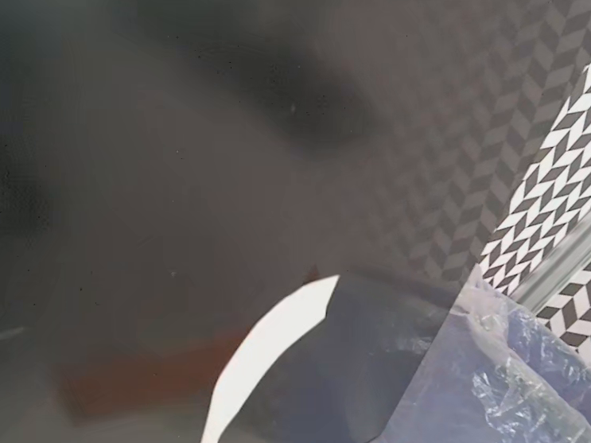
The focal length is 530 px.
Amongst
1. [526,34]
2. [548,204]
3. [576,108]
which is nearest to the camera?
[526,34]

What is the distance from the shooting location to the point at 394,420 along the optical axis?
0.35m

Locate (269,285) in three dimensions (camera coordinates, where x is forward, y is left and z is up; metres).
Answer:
(0.123, 0.006, -0.015)

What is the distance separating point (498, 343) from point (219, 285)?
0.904 ft

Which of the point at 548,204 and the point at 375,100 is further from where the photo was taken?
the point at 548,204

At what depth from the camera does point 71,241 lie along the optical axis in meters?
0.07

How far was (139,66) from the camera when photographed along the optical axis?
71mm

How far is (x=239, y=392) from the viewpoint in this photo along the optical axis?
137 millimetres

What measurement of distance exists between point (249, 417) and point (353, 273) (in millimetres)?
50

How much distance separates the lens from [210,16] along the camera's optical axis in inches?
3.00

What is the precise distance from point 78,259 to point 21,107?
2.3cm

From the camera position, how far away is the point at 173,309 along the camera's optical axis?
9.9cm

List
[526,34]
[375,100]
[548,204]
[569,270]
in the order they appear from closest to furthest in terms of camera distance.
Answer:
[375,100], [526,34], [548,204], [569,270]

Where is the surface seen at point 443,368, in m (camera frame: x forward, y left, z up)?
(0.339, -0.092, -0.089)

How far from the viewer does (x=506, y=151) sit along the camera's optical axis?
210 millimetres

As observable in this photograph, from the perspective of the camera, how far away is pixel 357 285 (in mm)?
163

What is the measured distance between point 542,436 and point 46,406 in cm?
31.1

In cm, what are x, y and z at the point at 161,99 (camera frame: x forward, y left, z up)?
(7.6, 1.9, 1.5)

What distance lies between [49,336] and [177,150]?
0.110ft

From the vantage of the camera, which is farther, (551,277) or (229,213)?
(551,277)

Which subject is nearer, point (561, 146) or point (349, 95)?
point (349, 95)

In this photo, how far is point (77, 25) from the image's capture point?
63 mm
